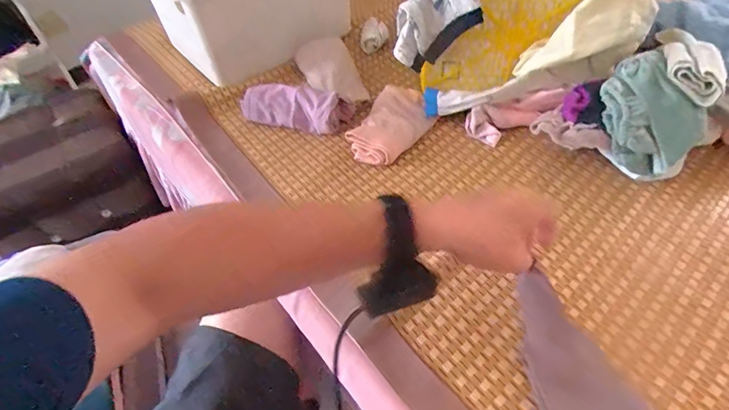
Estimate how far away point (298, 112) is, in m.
0.633
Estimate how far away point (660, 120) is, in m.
0.485
